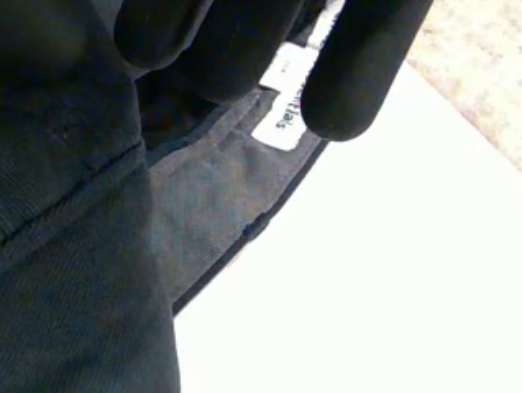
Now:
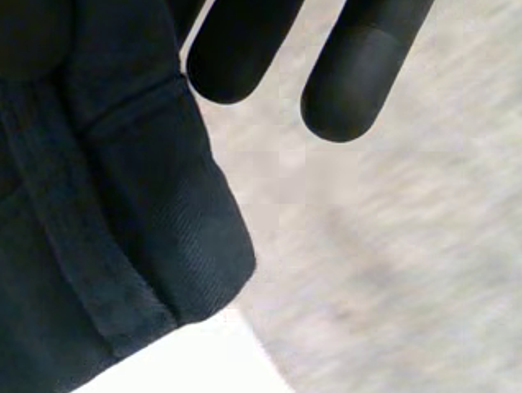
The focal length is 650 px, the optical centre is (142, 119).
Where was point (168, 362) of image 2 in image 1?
[470, 198]
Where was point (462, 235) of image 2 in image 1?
out of view
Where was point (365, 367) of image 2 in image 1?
out of view
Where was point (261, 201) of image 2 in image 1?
out of view
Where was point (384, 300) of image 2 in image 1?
out of view
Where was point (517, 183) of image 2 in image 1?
out of view
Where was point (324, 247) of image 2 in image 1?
out of view
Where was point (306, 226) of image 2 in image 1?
out of view
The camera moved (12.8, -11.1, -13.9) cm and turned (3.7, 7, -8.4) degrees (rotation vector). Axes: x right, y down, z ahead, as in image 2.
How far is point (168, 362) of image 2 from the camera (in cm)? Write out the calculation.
In image 1: (470, 198)
Lens distortion: small
With the camera's turn undone = (470, 198) rotated by (-3.7, -7, 8.4) degrees = (362, 276)
Shift in x = 362 − 168 = 194 px
Pixels from centre = 362 − 142 = 220 px
Depth = (focal length × move right − pixels from centre × move ahead) / shift = (650 × 12.8 − 220 × (-13.9)) / 194 = (8320 − (-3058)) / 194 = 11378 / 194 = 58.6 cm
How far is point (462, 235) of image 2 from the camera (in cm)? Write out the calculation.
In image 1: out of view, so can't triangulate
Estimated depth ≈ 61.9 cm
